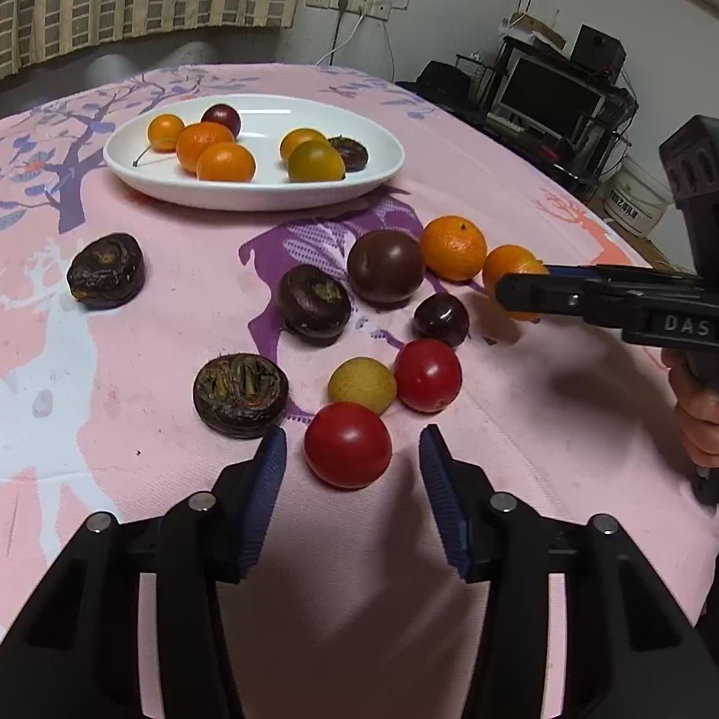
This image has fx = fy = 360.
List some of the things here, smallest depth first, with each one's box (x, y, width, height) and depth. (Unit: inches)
- red tomato: [304, 402, 88, 87]; 4.4 in
- dark brown water chestnut: [193, 353, 96, 86]; 4.9 in
- yellow-green round fruit: [328, 357, 69, 58]; 5.3 in
- red tomato: [393, 338, 70, 75]; 5.6 in
- dark brown water chestnut: [67, 233, 78, 76]; 5.7 in
- dark brown water chestnut: [277, 265, 75, 80]; 6.0 in
- dark purple round fruit: [413, 292, 56, 56]; 6.5 in
- dark brown water chestnut: [347, 229, 78, 77]; 6.8 in
- dark purple round fruit: [201, 104, 40, 35]; 10.0 in
- dark brown water chestnut: [328, 136, 40, 37]; 10.6 in
- white oval plate: [103, 94, 302, 117]; 12.8 in
- black computer monitor: [492, 49, 112, 93]; 40.3 in

